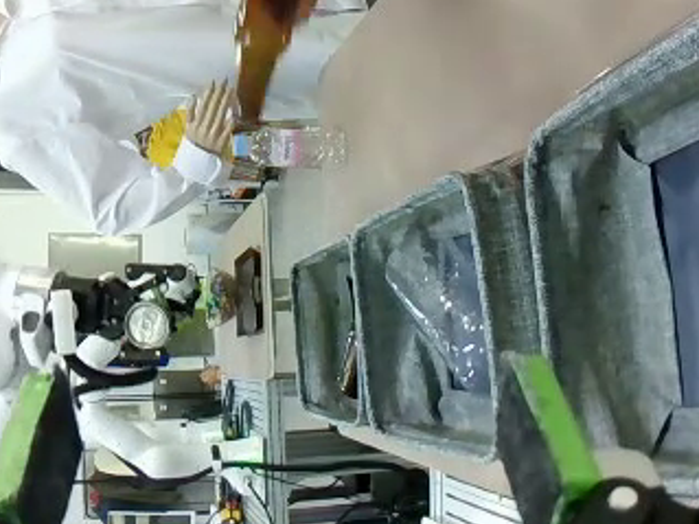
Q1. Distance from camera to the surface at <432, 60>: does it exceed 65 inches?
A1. Nope

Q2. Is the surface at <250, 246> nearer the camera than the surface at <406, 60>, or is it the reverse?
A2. surface at <406, 60>

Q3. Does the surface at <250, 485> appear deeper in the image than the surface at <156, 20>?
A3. Yep

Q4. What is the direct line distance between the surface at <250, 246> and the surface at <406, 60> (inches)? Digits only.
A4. 73.9

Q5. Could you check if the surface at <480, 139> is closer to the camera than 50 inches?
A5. Yep

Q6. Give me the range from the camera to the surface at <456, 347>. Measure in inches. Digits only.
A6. 31.4

